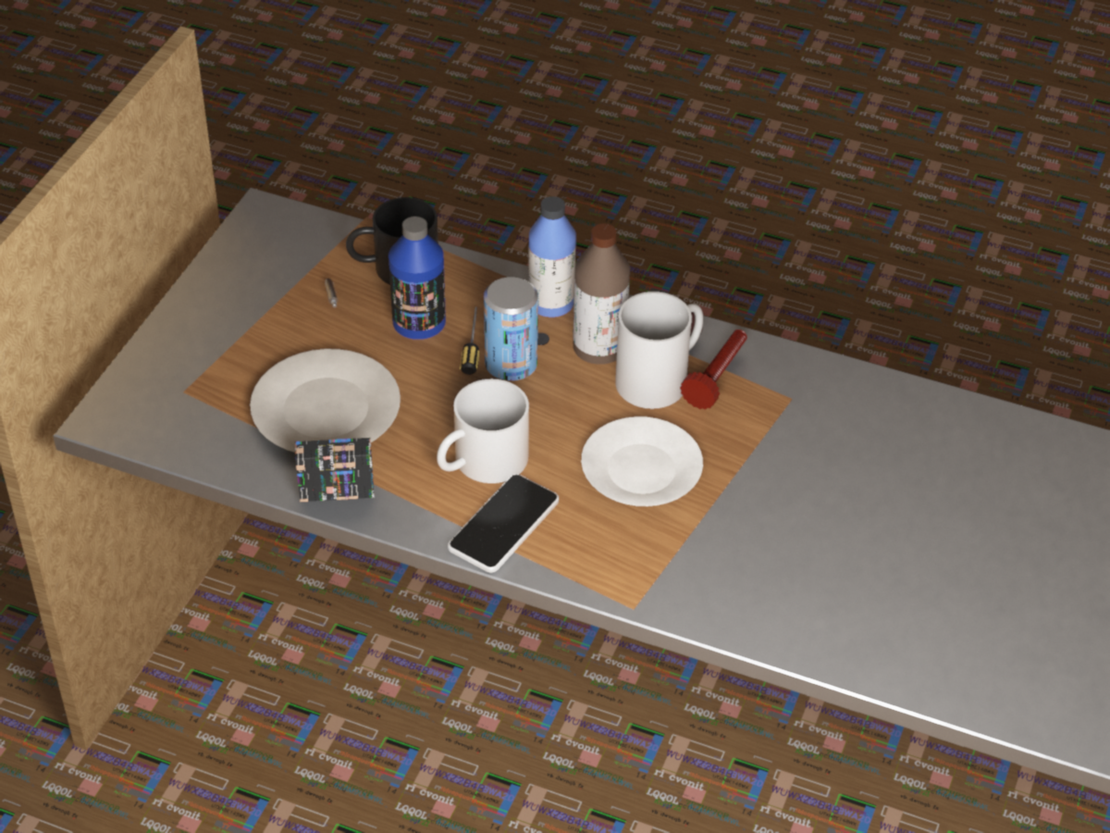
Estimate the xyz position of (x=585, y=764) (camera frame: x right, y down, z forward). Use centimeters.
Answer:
(4.5, 50.4, 302.3)

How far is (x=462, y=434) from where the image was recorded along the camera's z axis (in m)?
2.44

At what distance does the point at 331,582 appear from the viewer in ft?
10.67

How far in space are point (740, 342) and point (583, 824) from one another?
775 millimetres

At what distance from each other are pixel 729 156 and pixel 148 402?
172.4 centimetres

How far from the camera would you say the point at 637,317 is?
2.57 metres

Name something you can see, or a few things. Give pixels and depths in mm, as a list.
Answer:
- bottle (599, 297): 2542 mm
- mug (654, 348): 2497 mm

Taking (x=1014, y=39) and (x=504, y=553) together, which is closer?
(x=504, y=553)

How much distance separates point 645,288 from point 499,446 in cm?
134.4

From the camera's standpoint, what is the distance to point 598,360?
2.62m

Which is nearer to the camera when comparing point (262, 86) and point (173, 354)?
point (173, 354)

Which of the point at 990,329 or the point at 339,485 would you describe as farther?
the point at 990,329

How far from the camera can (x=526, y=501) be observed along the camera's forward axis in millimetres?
2451

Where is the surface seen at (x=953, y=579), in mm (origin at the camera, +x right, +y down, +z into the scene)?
(457, 187, 2389)

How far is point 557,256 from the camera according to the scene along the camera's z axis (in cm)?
261.0

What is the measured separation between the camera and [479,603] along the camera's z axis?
3227 millimetres

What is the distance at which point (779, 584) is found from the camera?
7.810 feet

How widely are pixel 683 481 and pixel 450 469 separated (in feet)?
0.91
